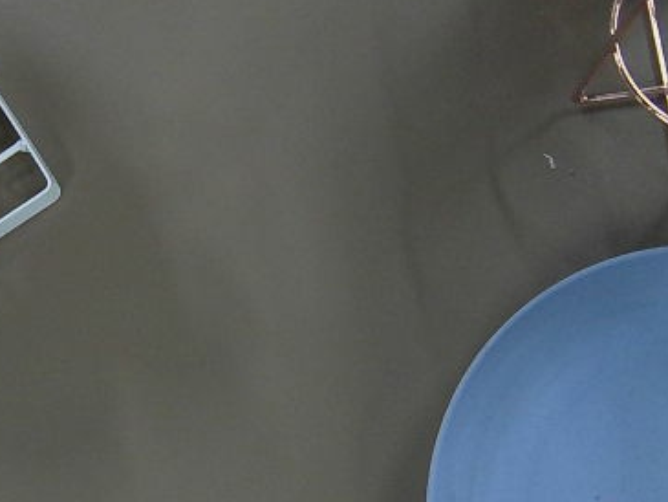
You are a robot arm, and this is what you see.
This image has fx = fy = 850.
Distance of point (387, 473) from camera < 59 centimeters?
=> Yep
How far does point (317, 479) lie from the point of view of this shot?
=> Approximately 37.0 centimeters
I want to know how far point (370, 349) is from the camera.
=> Approximately 38.3 centimeters
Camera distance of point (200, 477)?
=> Approximately 37.0 centimeters
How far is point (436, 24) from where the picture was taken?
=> Approximately 41.5 centimeters
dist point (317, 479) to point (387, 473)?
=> Approximately 3.1 centimeters
